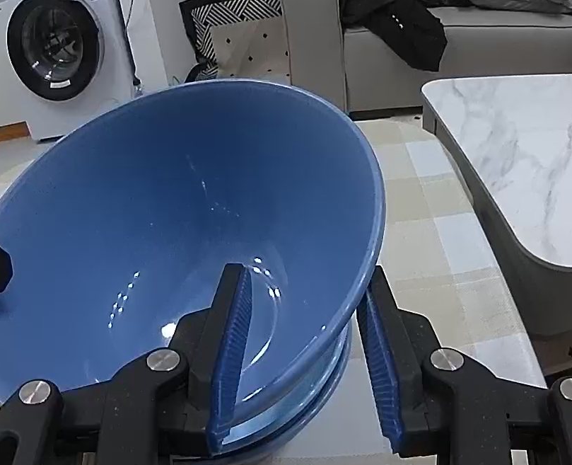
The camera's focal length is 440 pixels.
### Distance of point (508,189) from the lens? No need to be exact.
About 60 cm.

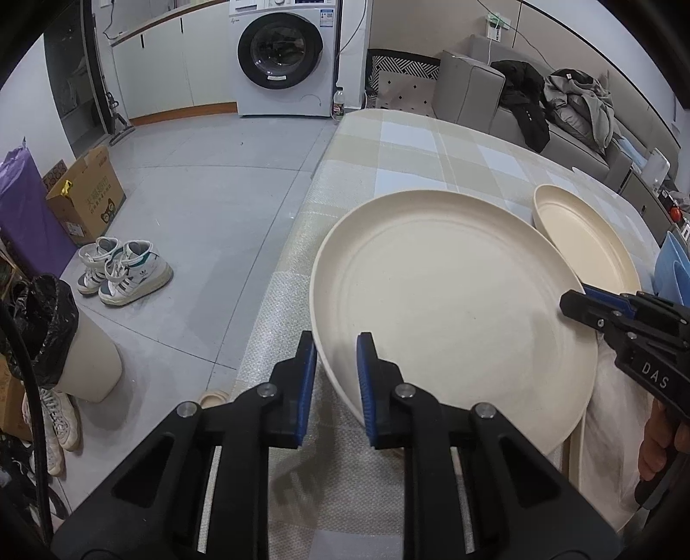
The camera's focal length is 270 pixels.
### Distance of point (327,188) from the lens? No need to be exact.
About 24 cm.

